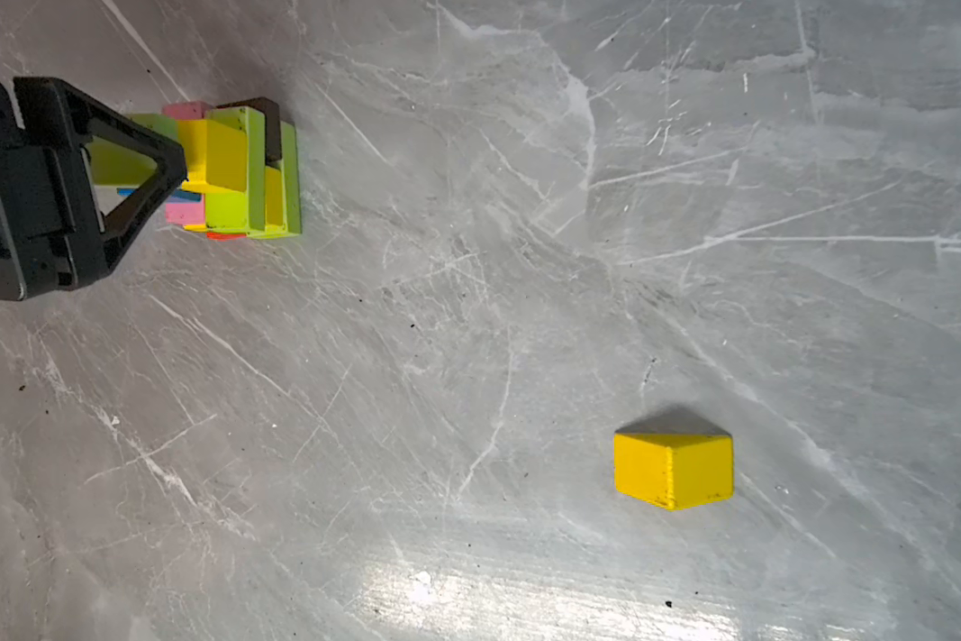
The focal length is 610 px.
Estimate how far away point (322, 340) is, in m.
0.367
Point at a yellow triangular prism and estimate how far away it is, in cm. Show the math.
Pixel: (671, 468)
Endpoints: (614, 470), (734, 473)
Span in pixels = √((734 - 614)² + (473 - 470)²) = 120 px
True span ≈ 5.5 cm
Depth = focal length × true span / span in pixels = 610 × 5.5 / 120 = 28.0 cm
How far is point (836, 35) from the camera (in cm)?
26.4
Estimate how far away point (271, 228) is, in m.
0.351
